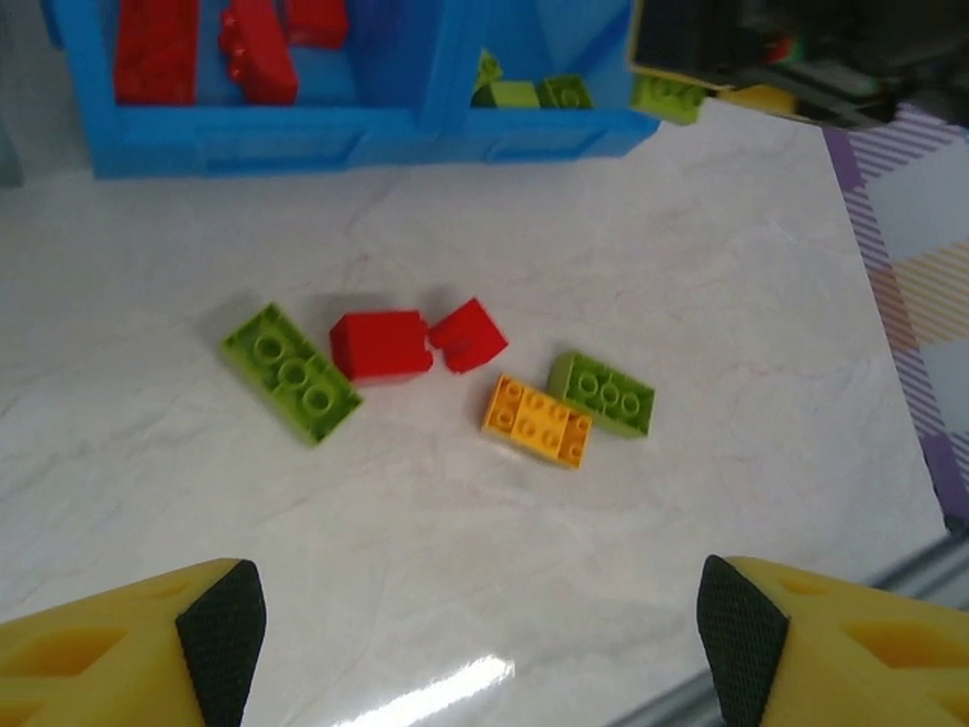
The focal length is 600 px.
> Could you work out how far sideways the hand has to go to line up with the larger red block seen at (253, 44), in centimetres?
left: 11 centimetres
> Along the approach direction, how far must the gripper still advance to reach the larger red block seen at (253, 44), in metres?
0.25 metres
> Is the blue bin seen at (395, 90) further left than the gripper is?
yes
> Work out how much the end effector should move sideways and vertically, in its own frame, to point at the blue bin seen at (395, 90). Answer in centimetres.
left: 4 centimetres and up: 7 centimetres
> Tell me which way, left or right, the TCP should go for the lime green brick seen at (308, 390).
left
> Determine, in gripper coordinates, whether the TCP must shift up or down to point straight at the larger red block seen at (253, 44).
up
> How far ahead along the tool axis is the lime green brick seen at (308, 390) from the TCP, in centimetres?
17 centimetres
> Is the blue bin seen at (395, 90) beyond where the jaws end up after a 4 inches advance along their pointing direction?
yes
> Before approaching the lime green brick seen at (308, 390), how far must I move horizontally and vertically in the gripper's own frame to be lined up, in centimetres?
left: 8 centimetres and down: 6 centimetres
